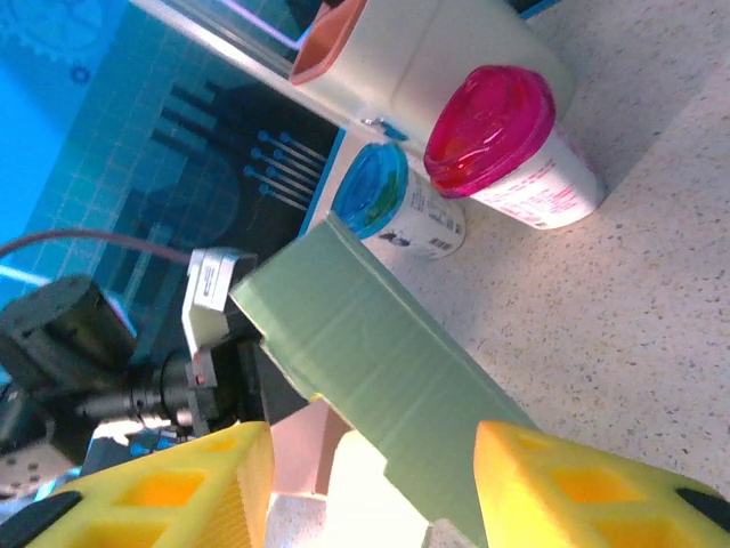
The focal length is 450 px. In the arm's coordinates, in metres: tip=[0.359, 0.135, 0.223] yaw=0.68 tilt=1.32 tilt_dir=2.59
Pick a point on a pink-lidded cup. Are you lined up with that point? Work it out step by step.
Pink-lidded cup: pixel (491, 126)
Where the gripper would land if lowered straight down: right of the image
Error right in the image ≈ 0.001 m
Error up in the image ≈ 0.216 m
Image right, in the arm's axes = (cos(yaw), sin(yaw)) = (cos(0.68), sin(0.68)) = (0.778, 0.629)
Image up, in the arm's axes = (-sin(yaw), cos(yaw)) = (-0.629, 0.778)
Move = error right × image right + error up × image up = 0.001 × (0.778, 0.629) + 0.216 × (-0.629, 0.778) = (-0.135, 0.169) m
New position = tip + move = (0.359, 0.135) + (-0.135, 0.169) = (0.224, 0.304) m
Distance to move = √((-0.135)² + 0.169²) = 0.216 m
Lined up (within 0.02 m)? 0.216 ≥ 0.02, so no
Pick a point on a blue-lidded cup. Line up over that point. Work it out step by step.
Blue-lidded cup: pixel (371, 188)
Where the gripper would land if lowered straight down: right of the image
Error right in the image ≈ -0.127 m
Error up in the image ≈ 0.284 m
Image right, in the arm's axes = (cos(yaw), sin(yaw)) = (cos(0.68), sin(0.68)) = (0.778, 0.629)
Image up, in the arm's axes = (-sin(yaw), cos(yaw)) = (-0.629, 0.778)
Move = error right × image right + error up × image up = -0.127 × (0.778, 0.629) + 0.284 × (-0.629, 0.778) = (-0.277, 0.141) m
New position = tip + move = (0.359, 0.135) + (-0.277, 0.141) = (0.082, 0.276) m
Distance to move = √((-0.277)² + 0.141²) = 0.311 m
Already lined up (within 0.02 m)? 0.311 ≥ 0.02, so no
